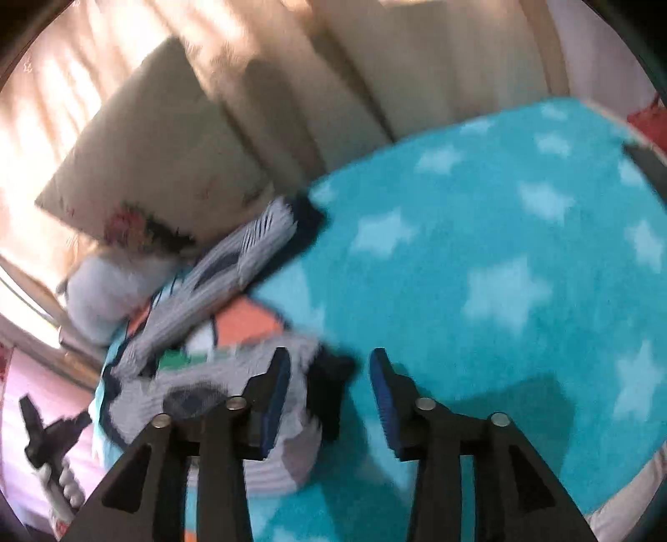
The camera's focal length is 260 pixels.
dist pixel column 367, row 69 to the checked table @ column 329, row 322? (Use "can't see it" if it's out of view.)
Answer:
can't see it
Find the cream floral pillow. Give the pixel, then the depth in inches. (Use "can't see it" if it's out of view.)
Answer:
column 146, row 175, 7.5 in
